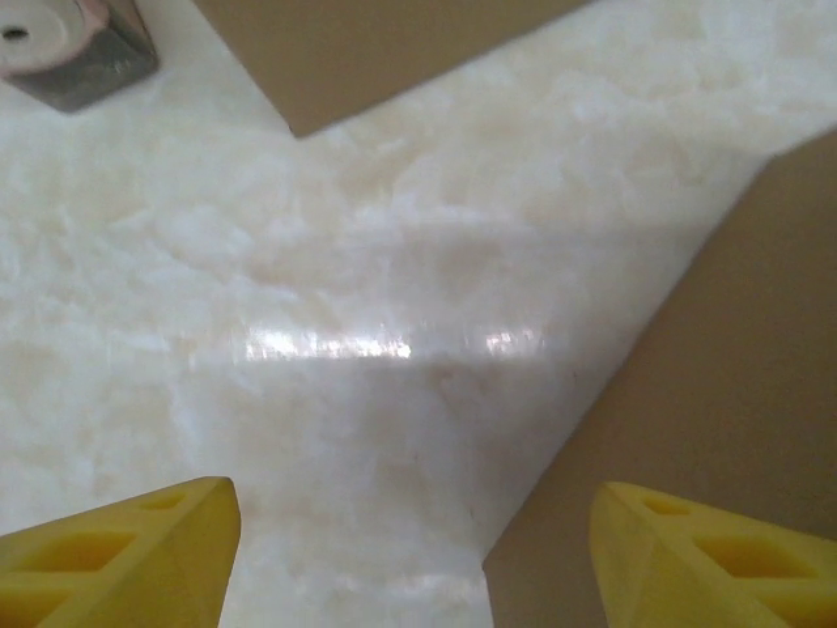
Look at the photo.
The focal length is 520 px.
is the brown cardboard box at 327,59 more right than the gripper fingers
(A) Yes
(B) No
(B)
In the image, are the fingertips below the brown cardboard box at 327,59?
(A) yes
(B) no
(A)
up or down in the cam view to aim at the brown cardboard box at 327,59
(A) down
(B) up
(B)
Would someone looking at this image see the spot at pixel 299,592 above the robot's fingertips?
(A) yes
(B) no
(B)
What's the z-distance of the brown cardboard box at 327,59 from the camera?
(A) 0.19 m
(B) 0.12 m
(A)
